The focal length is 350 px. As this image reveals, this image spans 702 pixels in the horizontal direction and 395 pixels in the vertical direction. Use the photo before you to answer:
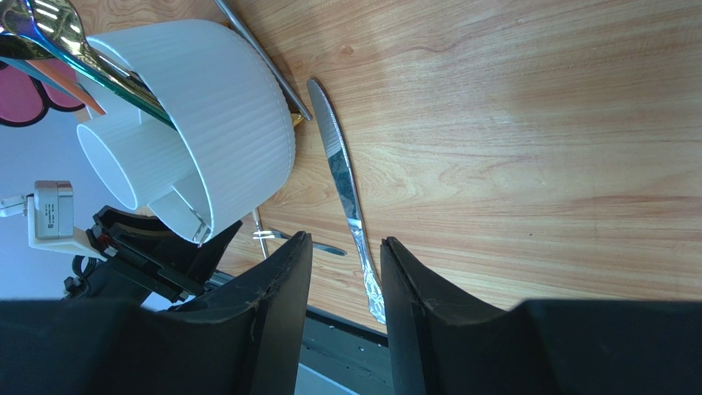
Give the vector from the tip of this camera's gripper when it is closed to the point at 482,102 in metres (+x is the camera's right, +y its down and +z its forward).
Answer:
(0.069, -0.065, 0.028)

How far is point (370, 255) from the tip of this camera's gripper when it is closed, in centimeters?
15.6

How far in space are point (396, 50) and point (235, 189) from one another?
0.420ft

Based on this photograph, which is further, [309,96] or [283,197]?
[283,197]

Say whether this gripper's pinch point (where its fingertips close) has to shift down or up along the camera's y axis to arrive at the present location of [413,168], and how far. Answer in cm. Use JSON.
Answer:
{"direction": "up", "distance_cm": 3.5}

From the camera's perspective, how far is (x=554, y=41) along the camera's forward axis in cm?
14.6

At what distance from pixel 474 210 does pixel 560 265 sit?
5.5 cm

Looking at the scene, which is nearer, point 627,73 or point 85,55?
point 627,73

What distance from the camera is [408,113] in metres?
0.208

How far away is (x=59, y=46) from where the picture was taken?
16.6 cm

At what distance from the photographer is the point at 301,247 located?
0.122 m

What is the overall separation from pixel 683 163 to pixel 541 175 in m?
0.053

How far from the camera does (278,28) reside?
238 mm

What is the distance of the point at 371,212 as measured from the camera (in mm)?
273

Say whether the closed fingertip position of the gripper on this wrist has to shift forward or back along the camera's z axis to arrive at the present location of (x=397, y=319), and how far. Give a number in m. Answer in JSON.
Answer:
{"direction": "back", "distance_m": 0.059}

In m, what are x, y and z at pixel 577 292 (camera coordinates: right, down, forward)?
(0.131, 0.054, 0.198)

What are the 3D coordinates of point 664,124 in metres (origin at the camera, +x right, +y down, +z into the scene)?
(0.125, -0.028, 0.138)

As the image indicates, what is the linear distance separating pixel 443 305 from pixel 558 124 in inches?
5.11

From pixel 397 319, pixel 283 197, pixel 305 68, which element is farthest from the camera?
pixel 283 197

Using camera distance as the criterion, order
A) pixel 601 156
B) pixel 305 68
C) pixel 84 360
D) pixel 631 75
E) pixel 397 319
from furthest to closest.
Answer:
pixel 305 68 > pixel 601 156 > pixel 631 75 > pixel 397 319 > pixel 84 360

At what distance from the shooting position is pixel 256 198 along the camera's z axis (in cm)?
25.6

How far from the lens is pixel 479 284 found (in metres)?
0.241

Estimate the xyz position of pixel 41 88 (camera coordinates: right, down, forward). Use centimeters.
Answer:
(-40.4, -14.3, 46.3)

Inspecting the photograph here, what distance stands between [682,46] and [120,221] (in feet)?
1.375

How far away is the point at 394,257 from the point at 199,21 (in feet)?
0.725

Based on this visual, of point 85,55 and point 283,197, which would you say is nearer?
point 85,55

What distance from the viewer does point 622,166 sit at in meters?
0.154
